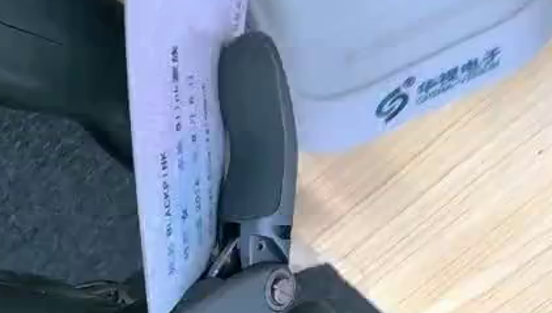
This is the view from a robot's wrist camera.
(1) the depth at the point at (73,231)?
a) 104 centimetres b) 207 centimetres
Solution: a
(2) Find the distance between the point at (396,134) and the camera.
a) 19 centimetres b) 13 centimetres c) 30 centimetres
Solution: a
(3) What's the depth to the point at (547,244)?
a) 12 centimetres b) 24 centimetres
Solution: b
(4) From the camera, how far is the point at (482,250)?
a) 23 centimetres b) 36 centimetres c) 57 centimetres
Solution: a
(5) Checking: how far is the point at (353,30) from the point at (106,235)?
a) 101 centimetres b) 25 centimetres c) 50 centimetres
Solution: a
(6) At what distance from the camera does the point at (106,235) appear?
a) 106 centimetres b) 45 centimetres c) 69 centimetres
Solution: a
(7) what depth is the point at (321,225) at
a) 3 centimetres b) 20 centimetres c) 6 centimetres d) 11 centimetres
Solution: b
